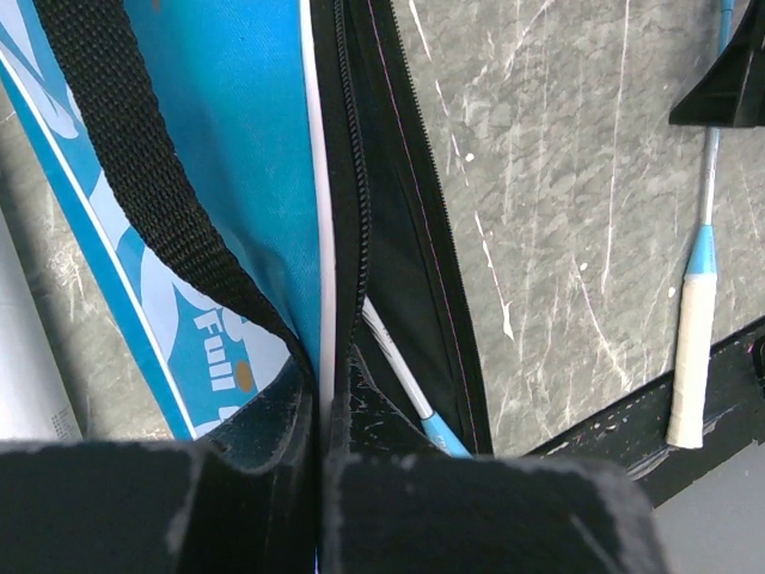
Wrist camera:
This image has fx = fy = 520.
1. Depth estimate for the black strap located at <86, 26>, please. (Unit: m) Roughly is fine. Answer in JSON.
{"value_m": 0.12}
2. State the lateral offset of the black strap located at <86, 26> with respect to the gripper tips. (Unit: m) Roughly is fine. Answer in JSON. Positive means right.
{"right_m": -0.06}
